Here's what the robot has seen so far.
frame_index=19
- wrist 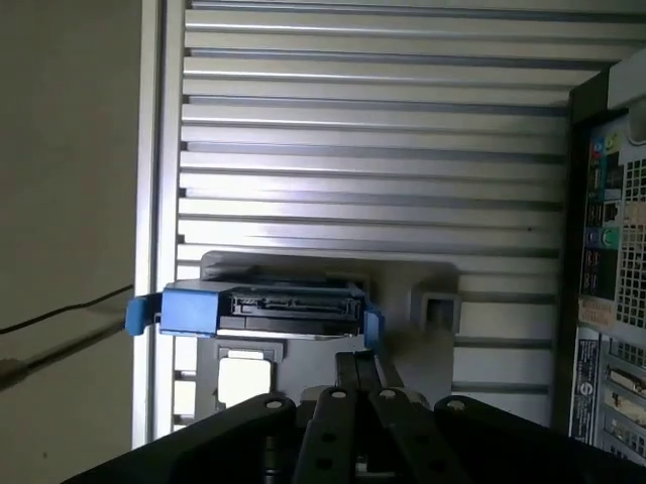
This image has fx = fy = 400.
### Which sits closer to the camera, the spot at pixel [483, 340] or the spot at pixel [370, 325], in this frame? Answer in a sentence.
Looking at the spot at pixel [483, 340] and the spot at pixel [370, 325], what sits nearer the lens is the spot at pixel [370, 325].

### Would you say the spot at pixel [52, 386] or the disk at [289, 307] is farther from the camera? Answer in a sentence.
Of the spot at pixel [52, 386] and the disk at [289, 307], the more distant from the viewpoint is the spot at pixel [52, 386].

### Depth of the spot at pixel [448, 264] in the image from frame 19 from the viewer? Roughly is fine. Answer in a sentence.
The distance between the lens and the spot at pixel [448, 264] in the image from frame 19 is 14 in.

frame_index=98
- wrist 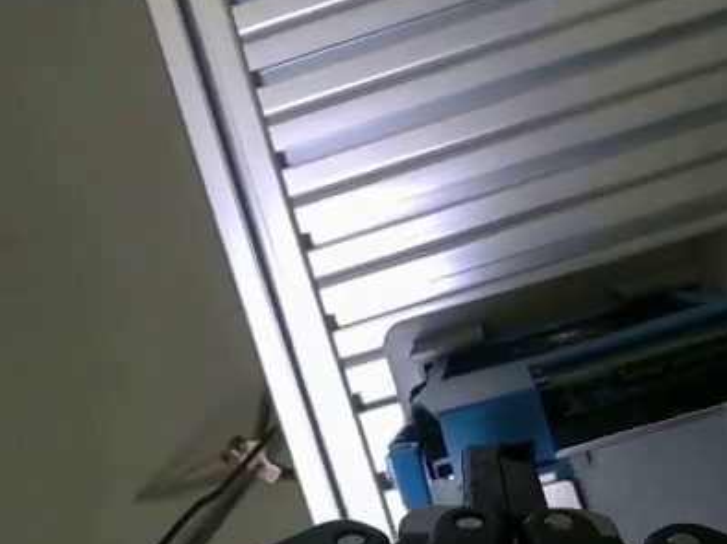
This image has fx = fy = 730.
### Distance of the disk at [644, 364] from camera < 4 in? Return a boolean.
False

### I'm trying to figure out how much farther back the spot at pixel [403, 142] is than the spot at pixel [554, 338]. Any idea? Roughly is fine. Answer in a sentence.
Relative to the camera, the spot at pixel [403, 142] is deeper than the spot at pixel [554, 338] by 2 in.

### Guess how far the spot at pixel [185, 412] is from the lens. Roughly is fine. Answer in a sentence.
The spot at pixel [185, 412] has a depth from the camera of 52 in.

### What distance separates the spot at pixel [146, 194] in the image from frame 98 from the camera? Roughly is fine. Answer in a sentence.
Judging by eye, the spot at pixel [146, 194] in the image from frame 98 is 51 in from the camera.

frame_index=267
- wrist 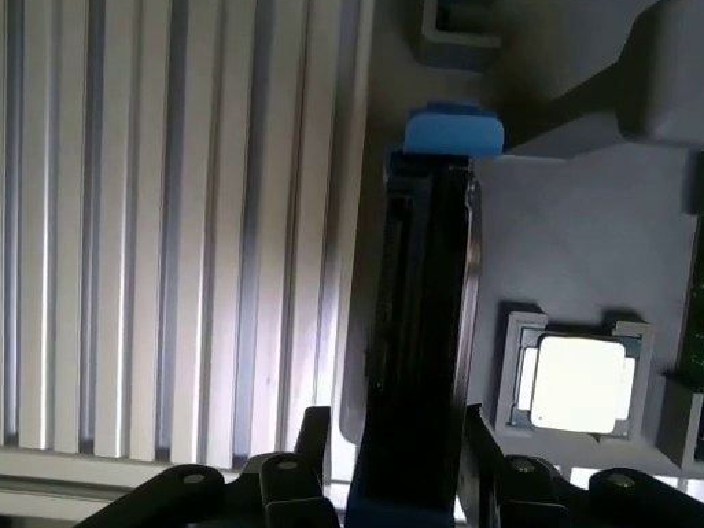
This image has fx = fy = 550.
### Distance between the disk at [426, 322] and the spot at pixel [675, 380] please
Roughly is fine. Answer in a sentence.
The direct distance between the disk at [426, 322] and the spot at pixel [675, 380] works out to 9 in.

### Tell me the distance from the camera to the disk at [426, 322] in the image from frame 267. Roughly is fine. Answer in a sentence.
The depth of the disk at [426, 322] in the image from frame 267 is 5 in.

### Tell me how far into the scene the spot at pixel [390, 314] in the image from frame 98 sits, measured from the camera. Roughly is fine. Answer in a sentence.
The scene depth at the spot at pixel [390, 314] in the image from frame 98 is 14 in.

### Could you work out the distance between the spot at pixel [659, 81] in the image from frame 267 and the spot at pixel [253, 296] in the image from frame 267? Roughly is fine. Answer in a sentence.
The Euclidean distance from the spot at pixel [659, 81] in the image from frame 267 to the spot at pixel [253, 296] in the image from frame 267 measures 8 in.

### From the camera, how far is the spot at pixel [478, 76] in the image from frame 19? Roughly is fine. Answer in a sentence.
The spot at pixel [478, 76] in the image from frame 19 sits 14 in from the camera.

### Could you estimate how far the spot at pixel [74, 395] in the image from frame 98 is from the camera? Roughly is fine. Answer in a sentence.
The range from the camera to the spot at pixel [74, 395] in the image from frame 98 is 53 in.

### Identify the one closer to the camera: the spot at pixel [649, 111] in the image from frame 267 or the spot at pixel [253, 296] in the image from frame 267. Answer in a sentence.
The nearer to the camera, of the spot at pixel [649, 111] in the image from frame 267 and the spot at pixel [253, 296] in the image from frame 267, is the spot at pixel [649, 111] in the image from frame 267.

